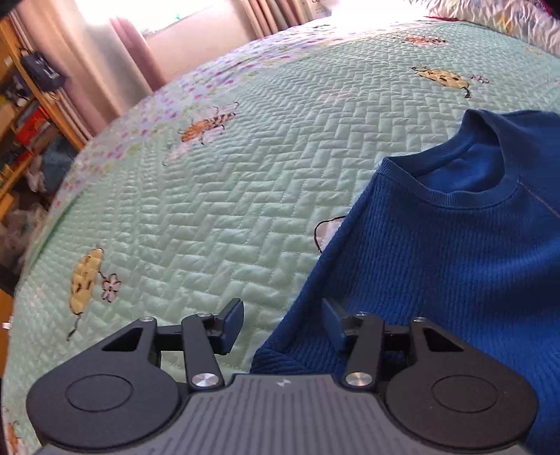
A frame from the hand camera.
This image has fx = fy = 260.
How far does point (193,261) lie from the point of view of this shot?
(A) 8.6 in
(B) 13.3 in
A
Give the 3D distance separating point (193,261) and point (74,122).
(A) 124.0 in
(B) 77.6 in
B
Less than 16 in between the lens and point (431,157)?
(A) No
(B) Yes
B
